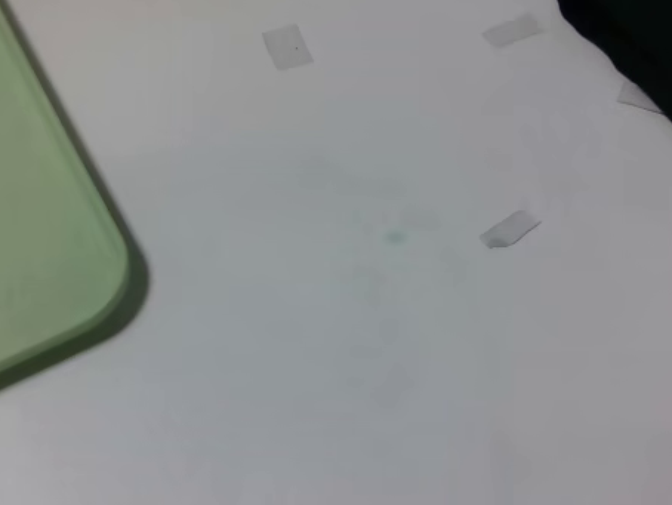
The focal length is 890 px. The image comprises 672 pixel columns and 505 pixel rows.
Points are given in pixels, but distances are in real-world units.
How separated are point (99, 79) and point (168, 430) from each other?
20.6 centimetres

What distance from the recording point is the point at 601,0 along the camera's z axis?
1.564 ft

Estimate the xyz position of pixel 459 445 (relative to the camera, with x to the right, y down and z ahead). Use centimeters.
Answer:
(5.1, 8.0, 37.1)

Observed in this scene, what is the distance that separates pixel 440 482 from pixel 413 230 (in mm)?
123

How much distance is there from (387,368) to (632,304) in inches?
4.51

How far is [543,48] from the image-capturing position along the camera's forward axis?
48.9cm

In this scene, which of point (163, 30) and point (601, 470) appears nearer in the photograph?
point (601, 470)

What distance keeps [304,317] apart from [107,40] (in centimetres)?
20.6

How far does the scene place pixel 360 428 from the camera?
37.6 centimetres

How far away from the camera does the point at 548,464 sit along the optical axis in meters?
0.366

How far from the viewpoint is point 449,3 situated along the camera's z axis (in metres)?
0.509

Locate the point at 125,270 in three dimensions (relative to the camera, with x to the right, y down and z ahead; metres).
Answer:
(-0.097, 0.008, 0.413)

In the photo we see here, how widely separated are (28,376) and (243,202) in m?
0.128

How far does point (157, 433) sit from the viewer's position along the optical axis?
37.7 cm

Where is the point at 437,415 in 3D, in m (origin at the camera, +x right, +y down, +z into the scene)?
(0.043, 0.069, 0.378)

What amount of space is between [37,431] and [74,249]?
8.8 cm

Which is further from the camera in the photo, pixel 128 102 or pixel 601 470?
pixel 128 102

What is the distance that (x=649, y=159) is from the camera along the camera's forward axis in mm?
446

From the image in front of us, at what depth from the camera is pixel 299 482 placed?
0.365 metres

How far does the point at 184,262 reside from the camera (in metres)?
0.422
